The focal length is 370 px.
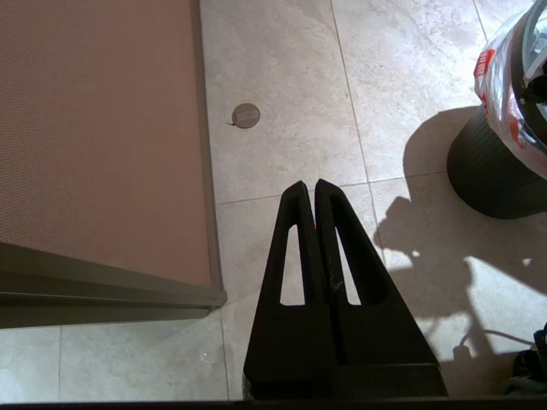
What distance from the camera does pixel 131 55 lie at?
0.41 metres

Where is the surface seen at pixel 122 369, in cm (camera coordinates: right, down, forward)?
(-26.4, 28.7, 64.2)

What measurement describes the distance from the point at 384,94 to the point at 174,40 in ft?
1.42

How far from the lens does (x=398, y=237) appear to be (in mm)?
684

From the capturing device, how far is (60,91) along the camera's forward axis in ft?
0.84

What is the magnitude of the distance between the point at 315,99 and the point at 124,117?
50.9cm

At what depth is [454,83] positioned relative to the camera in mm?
779

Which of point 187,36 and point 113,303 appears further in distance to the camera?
point 187,36

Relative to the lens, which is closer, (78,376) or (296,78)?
(78,376)

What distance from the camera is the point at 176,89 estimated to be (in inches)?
22.61

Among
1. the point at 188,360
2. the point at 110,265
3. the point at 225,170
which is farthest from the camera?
the point at 225,170

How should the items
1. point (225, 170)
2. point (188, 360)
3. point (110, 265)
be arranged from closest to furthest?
point (110, 265) < point (188, 360) < point (225, 170)

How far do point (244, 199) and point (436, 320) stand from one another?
0.41 metres

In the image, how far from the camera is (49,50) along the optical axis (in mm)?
250

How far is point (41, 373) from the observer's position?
2.124ft

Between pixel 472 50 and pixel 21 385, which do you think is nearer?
pixel 21 385

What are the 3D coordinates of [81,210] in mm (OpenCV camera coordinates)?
(-135, 4, 260)

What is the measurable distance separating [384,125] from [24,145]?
26.45 inches

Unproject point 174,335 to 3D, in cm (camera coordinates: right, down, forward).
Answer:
(-17.6, 23.0, 65.3)

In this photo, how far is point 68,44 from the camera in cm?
27.4

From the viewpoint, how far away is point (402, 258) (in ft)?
2.20

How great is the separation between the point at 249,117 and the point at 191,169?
0.25 m

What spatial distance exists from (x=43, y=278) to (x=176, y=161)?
32.6 centimetres
